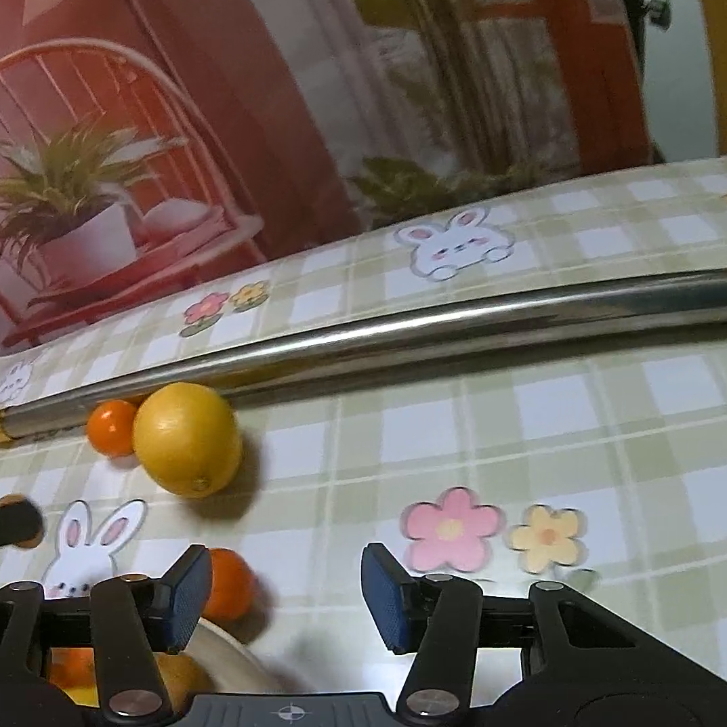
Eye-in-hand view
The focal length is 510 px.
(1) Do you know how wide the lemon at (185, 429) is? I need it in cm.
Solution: ~5.4 centimeters
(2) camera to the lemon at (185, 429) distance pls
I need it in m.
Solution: ~0.248 meters
